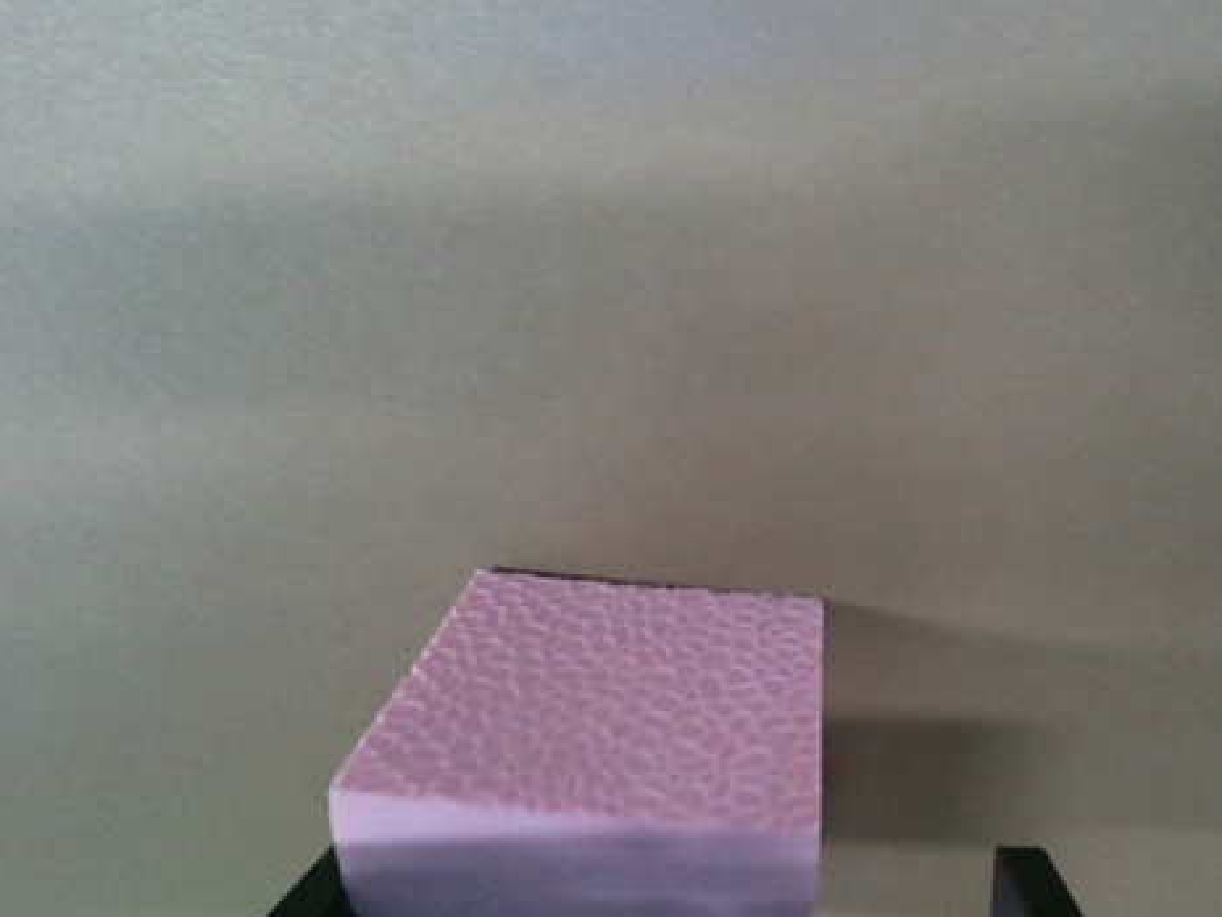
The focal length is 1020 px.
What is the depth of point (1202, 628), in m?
0.17
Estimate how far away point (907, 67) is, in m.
0.14
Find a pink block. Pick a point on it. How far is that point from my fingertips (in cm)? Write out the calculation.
Where the fingertips would meet: at (694, 898), depth ~ 16.4 cm
Pink block: at (578, 805), depth ~ 12.3 cm
Forward = object depth - fingertip depth = 12.3 - 16.4 = -4.1 cm
Right of the fingertips ~ -1.2 cm
Down from the fingertips ~ -2.7 cm
Total distance = sqrt(forward**2 + right**2 + down**2) = sqrt((-4.1)**2 + (-1.2)**2 + (-2.7)**2) = 5.1 cm
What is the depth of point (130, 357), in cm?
16.7
